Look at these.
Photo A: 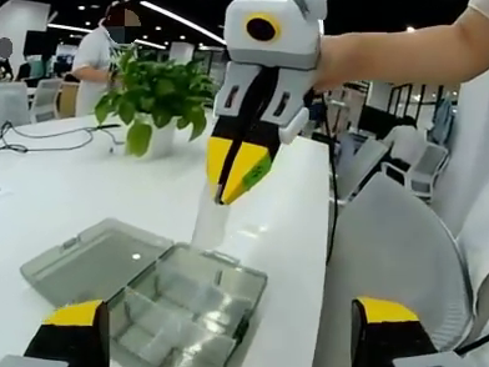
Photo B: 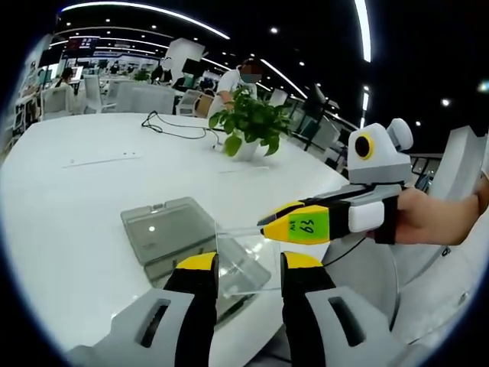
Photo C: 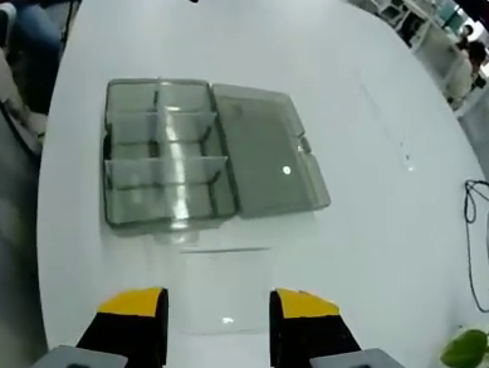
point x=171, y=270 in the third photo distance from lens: 23.5 centimeters
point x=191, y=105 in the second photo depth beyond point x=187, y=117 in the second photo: 154.1 centimeters
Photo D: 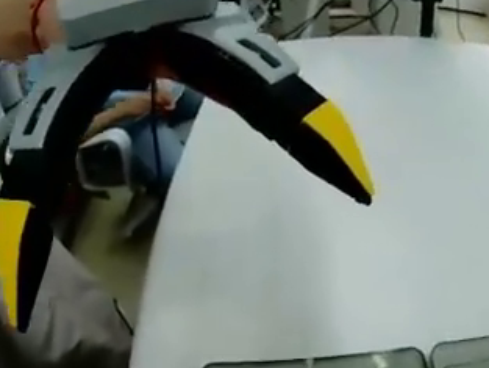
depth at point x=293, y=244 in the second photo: 37.6 centimeters
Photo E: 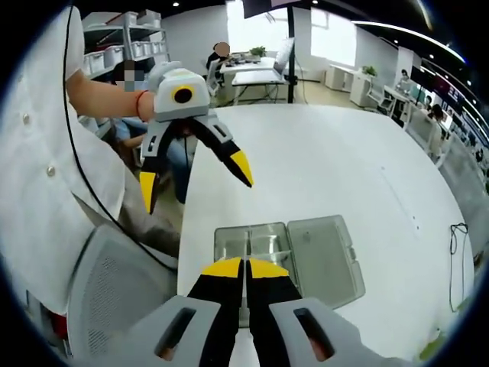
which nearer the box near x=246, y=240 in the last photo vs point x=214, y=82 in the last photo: the box near x=246, y=240 in the last photo
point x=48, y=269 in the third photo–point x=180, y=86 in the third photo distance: 23.9 centimeters
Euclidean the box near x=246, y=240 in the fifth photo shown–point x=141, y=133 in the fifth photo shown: 106.2 centimeters
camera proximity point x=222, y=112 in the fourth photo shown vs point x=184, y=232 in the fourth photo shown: point x=184, y=232 in the fourth photo shown
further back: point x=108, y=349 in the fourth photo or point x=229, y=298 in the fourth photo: point x=108, y=349 in the fourth photo
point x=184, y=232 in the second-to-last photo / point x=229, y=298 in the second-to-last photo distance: 8.4 centimeters
